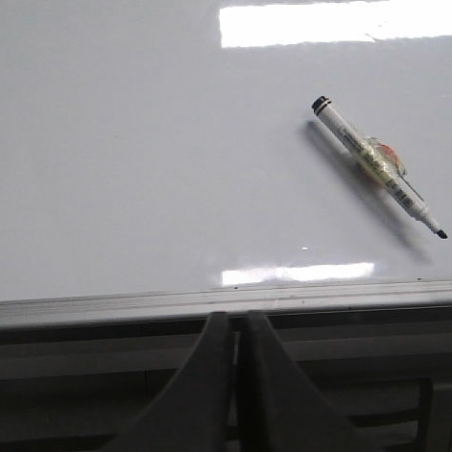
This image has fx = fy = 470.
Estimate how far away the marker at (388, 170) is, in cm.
33.9
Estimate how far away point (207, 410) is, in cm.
7.2
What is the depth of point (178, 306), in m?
0.332
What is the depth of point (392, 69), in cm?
38.9
